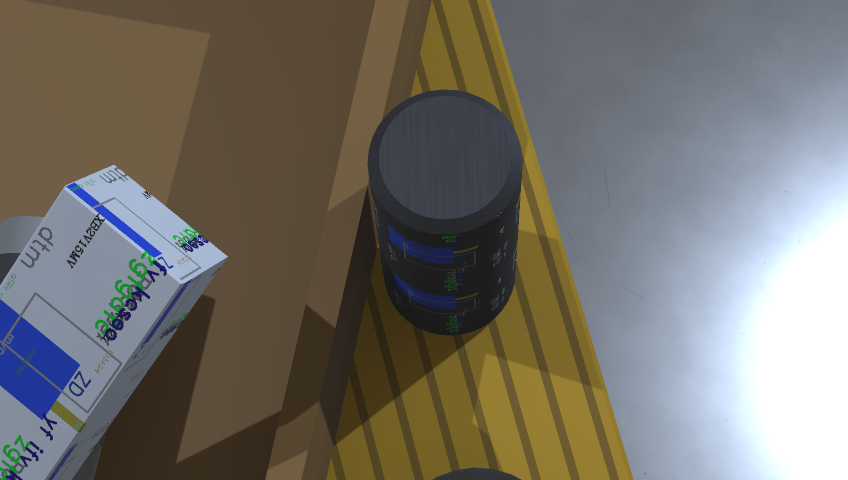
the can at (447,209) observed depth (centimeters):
65.5
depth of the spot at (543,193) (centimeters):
79.8
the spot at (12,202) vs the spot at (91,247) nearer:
spot at (91,247)
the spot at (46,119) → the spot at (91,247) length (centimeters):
20.1
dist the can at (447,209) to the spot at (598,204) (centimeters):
91.5
